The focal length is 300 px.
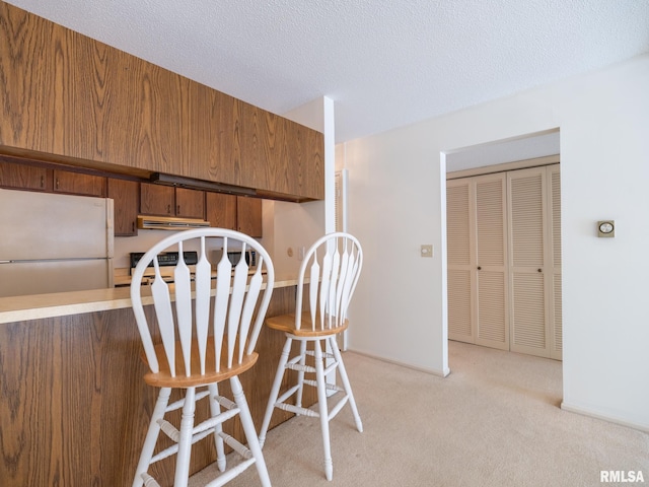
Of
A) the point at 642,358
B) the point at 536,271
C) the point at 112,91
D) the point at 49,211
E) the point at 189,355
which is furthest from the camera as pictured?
the point at 536,271

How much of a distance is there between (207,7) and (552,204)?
3.36 m

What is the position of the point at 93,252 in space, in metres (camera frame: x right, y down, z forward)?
(-1.96, 0.07, 2.58)

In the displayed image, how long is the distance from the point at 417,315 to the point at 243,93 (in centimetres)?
235

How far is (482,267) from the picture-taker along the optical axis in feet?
11.4

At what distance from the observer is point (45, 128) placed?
1.12 meters

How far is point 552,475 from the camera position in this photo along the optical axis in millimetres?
1457

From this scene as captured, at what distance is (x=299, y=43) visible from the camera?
1.68m

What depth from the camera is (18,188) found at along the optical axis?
97.4 inches

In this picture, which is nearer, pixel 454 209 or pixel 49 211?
pixel 49 211

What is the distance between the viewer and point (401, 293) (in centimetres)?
290

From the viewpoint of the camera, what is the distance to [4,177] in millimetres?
2412

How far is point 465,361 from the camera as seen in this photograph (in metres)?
2.98

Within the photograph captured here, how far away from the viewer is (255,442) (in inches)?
46.0

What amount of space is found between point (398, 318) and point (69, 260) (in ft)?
9.41

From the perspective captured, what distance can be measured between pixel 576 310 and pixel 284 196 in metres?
2.14

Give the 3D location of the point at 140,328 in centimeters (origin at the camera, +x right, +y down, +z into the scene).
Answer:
(-60, 28, 99)

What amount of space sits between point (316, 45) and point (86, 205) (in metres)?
2.27

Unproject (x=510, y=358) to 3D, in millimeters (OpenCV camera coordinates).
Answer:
(1876, 1160, 3061)

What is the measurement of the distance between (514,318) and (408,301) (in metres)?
1.36

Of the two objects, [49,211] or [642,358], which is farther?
[49,211]

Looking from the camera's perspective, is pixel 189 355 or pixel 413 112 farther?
pixel 413 112

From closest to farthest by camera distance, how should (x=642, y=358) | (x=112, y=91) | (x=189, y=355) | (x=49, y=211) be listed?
1. (x=189, y=355)
2. (x=112, y=91)
3. (x=642, y=358)
4. (x=49, y=211)
